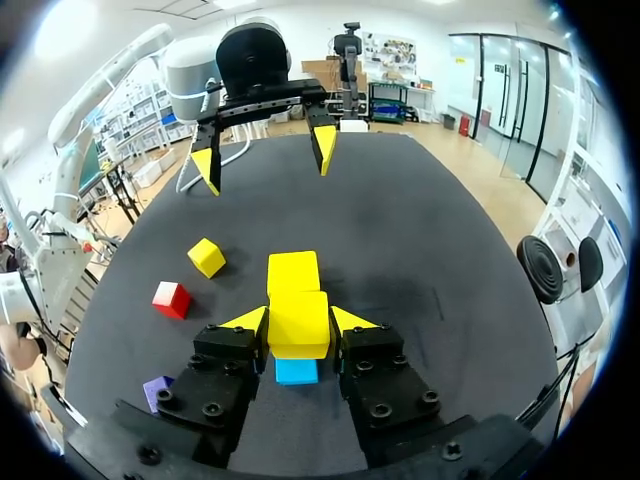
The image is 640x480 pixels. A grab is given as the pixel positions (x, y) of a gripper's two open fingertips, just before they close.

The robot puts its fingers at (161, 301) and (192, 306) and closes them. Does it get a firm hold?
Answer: Yes

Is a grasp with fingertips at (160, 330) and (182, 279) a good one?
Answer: Yes

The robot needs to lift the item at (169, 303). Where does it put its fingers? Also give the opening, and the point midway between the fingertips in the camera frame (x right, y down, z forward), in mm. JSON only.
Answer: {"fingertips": [[151, 312], [203, 289]], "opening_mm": 77, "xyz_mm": [-148, 79, 198]}

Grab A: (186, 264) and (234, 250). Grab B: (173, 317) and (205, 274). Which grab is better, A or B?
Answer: A

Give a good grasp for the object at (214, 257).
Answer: [[189, 279], [220, 242]]

